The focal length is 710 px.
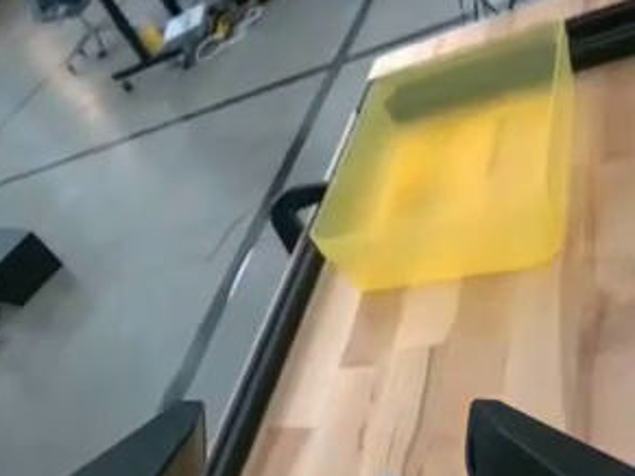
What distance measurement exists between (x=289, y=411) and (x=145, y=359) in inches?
73.74

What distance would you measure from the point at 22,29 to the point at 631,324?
7.13 metres

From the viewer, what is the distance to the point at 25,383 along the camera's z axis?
8.391 ft

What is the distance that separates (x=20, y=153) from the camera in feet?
16.07

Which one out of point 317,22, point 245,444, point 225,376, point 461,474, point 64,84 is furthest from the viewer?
point 64,84

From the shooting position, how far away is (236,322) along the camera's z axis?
2.20 metres

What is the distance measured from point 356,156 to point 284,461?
30.0 centimetres

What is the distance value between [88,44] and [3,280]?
330.8 cm

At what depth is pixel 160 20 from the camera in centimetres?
507.8

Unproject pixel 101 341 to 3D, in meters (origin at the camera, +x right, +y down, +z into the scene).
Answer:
(-0.792, 0.379, 2.516)

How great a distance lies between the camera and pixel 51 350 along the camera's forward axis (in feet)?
8.71

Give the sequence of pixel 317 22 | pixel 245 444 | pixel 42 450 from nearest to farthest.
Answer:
pixel 245 444 → pixel 42 450 → pixel 317 22

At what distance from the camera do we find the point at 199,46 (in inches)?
181.68

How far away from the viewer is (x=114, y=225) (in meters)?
3.25

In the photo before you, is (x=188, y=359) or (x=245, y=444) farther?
(x=188, y=359)

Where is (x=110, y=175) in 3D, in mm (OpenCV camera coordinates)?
(-1110, -327, 3749)

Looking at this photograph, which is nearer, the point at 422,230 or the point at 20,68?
the point at 422,230

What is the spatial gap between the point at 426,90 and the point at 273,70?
309.6cm

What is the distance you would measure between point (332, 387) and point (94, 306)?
2396mm

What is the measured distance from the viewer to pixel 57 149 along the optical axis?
14.806ft

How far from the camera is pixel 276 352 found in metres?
0.57

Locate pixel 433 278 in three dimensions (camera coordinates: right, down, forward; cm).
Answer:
(8.9, 3.3, 55.8)
